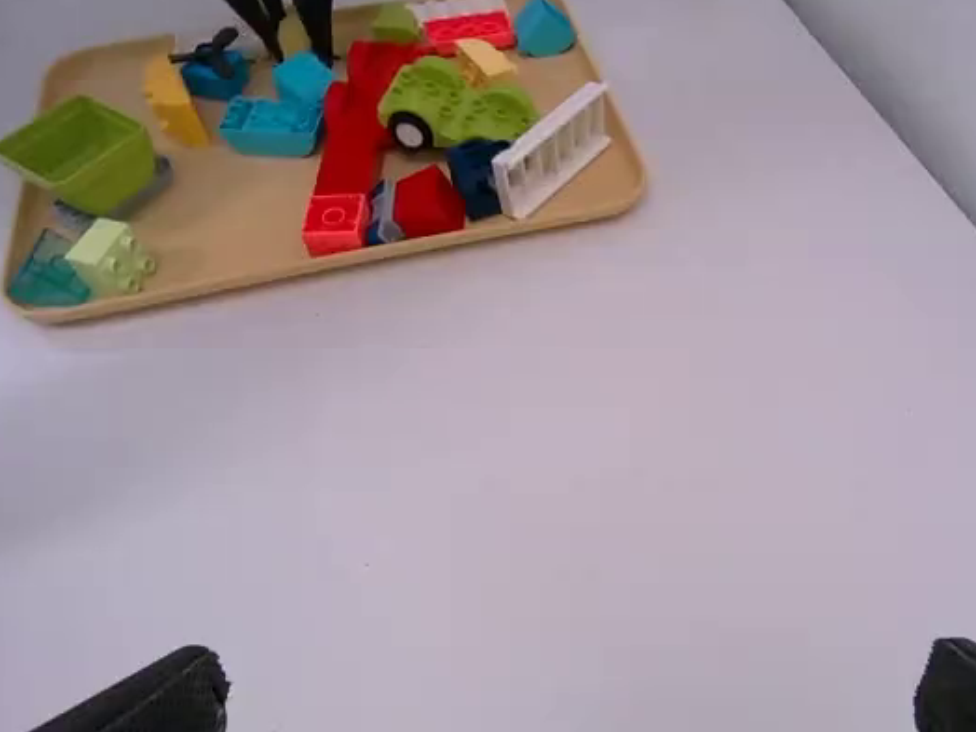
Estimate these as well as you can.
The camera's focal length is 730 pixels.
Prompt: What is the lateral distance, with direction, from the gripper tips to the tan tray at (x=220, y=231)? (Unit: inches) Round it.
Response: Left by 9 inches.

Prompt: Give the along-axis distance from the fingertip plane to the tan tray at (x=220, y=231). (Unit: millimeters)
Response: About 375 millimeters.

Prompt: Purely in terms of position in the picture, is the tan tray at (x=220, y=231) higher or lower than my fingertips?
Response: Higher.

